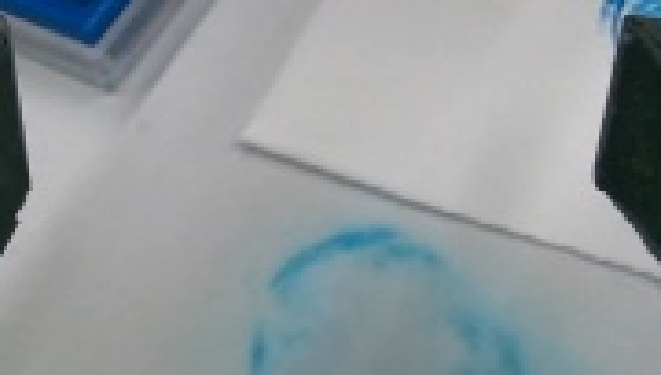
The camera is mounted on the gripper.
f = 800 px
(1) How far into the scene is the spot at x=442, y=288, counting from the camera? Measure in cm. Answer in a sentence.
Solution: Seen from the camera, the spot at x=442, y=288 lies at a depth of 14.6 cm.
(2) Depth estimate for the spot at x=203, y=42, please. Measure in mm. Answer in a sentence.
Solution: The spot at x=203, y=42 appears at a camera distance of 178 mm.
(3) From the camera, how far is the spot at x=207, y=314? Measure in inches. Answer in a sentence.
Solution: Seen from the camera, the spot at x=207, y=314 lies at a depth of 5.8 in.
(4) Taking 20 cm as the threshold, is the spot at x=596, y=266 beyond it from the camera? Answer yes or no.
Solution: no
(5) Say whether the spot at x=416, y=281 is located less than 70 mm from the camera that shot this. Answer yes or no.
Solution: no
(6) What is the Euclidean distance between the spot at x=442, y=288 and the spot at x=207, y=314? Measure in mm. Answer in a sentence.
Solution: Between the spot at x=442, y=288 and the spot at x=207, y=314, the distance is 43 mm.
